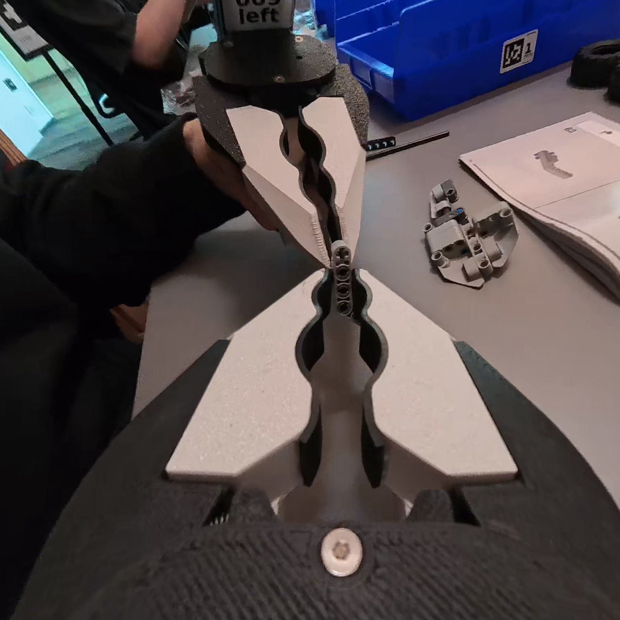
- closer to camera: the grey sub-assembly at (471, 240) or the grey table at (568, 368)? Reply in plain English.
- Comparing the grey sub-assembly at (471, 240) with the grey table at (568, 368), the nearer to the camera is the grey table.
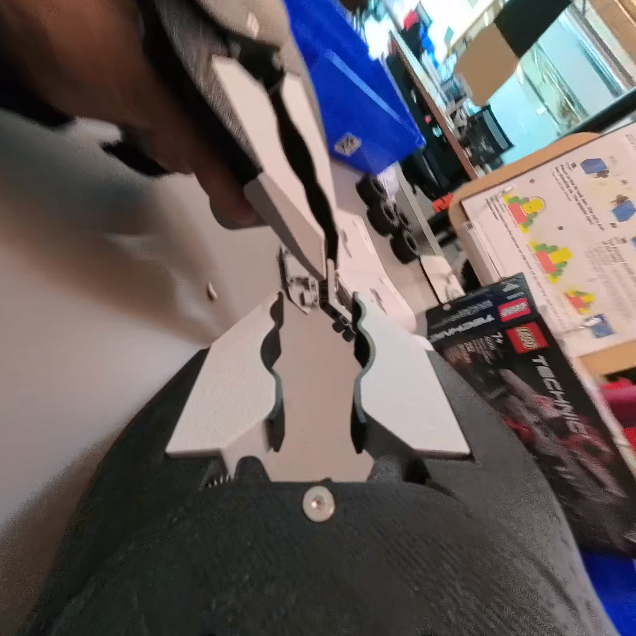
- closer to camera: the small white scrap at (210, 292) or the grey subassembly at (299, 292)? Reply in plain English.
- Comparing the small white scrap at (210, 292) with the grey subassembly at (299, 292), the nearer to the camera is the small white scrap.
